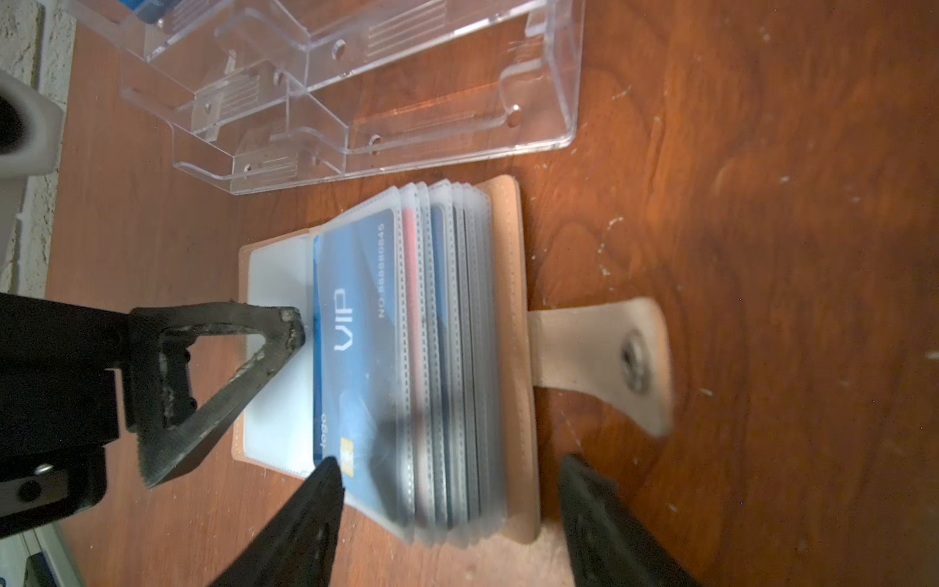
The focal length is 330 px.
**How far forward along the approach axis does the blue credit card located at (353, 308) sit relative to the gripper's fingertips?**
roughly 23 millimeters

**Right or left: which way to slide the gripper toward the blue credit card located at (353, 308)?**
left

